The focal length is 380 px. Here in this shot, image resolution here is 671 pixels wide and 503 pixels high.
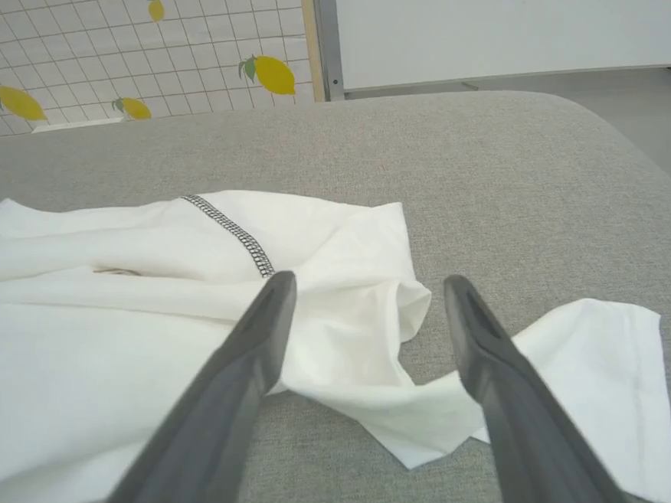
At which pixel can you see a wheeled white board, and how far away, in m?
(516, 29), 0.974 m

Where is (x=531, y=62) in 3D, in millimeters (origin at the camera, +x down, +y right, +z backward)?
(-542, 564, -1038)

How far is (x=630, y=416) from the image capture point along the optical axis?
0.173m

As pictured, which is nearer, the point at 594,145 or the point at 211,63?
the point at 594,145

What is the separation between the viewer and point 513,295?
21.9cm

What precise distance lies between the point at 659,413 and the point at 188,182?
33.7cm

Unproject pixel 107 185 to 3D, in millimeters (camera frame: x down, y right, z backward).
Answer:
(-54, -185, -315)

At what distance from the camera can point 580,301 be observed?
0.208 m

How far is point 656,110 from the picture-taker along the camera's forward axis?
1.025 m

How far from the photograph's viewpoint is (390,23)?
3.145 feet

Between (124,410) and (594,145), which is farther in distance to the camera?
(594,145)

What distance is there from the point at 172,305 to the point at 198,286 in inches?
0.52

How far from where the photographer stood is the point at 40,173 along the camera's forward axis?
0.342m

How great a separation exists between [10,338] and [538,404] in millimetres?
193

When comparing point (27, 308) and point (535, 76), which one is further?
point (535, 76)

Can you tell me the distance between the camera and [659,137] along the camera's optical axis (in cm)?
93.4

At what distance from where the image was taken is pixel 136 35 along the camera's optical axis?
788 mm

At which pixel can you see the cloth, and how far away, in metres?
(554, 372), 0.187 metres

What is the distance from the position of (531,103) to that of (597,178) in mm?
137
